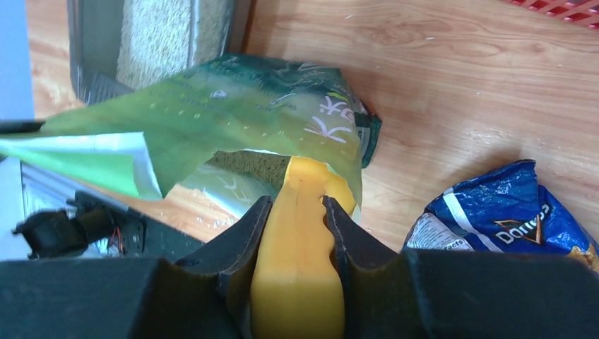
What's the depth of pixel (567,239) in this frame, in metres?
0.269
Please verify whether the lens is less than 0.5 m from pixel (411,37).
Yes.
What is the depth value of pixel (414,194), in metres?
0.361
Tell me the distance between the camera and pixel (52,155). [metres]
0.131
Tell me which of pixel (297,255) and pixel (449,24) is more distant from the lens.
pixel (449,24)
